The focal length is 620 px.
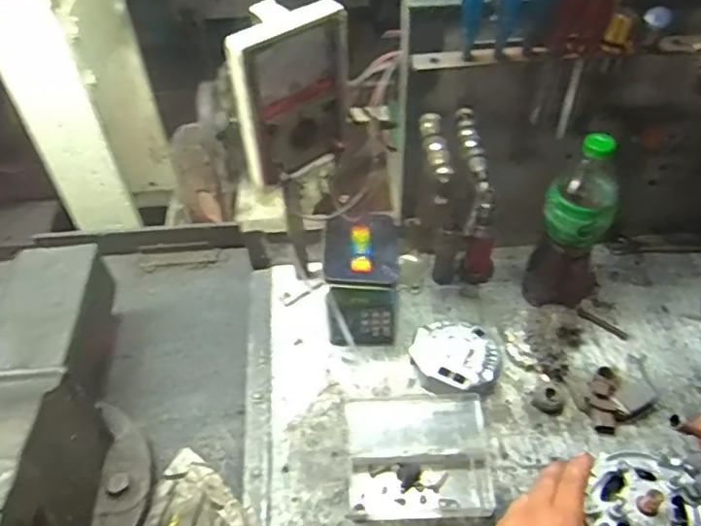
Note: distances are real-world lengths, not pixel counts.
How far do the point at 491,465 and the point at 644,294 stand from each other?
1.164 feet

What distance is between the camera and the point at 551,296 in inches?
32.92

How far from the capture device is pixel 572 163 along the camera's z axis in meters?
0.832

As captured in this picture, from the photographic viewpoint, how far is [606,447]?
2.423 feet

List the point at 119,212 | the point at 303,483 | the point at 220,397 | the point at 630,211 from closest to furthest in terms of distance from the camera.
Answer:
1. the point at 303,483
2. the point at 220,397
3. the point at 630,211
4. the point at 119,212

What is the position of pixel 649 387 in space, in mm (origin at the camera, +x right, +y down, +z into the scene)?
(364, 152, 761)

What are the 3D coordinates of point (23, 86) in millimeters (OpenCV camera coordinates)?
(-477, -257, 910)

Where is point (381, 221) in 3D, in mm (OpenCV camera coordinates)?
(41, -56, 843)

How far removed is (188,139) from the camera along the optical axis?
1.731m

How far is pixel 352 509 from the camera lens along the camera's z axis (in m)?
0.699

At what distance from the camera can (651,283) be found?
899 millimetres

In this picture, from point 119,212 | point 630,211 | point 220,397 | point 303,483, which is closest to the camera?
point 303,483

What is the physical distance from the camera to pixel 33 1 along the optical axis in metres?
0.824

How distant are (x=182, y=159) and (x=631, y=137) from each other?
4.163ft

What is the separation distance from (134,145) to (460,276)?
84.3 centimetres

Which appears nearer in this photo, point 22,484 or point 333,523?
point 22,484

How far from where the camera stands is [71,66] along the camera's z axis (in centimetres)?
89.9

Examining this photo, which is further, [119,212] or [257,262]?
[119,212]

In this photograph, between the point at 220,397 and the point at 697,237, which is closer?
the point at 220,397

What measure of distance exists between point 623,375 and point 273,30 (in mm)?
591

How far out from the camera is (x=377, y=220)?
2.755 feet

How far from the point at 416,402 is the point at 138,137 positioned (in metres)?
0.913

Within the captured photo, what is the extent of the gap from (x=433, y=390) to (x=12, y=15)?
0.744 meters
